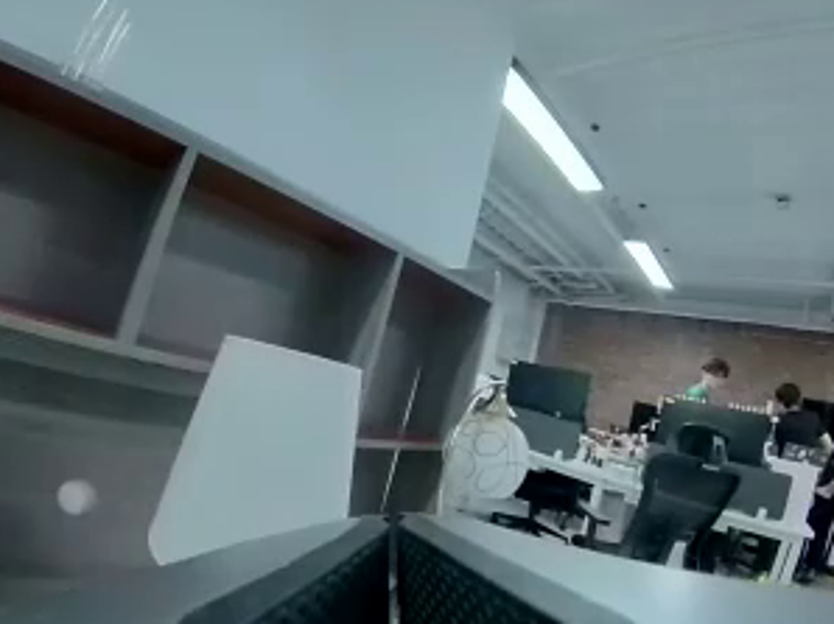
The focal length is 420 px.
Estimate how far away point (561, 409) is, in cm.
264.8
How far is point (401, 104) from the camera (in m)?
0.727
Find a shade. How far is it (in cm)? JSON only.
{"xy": [258, 446], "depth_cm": 25.8}
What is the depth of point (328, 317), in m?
0.634
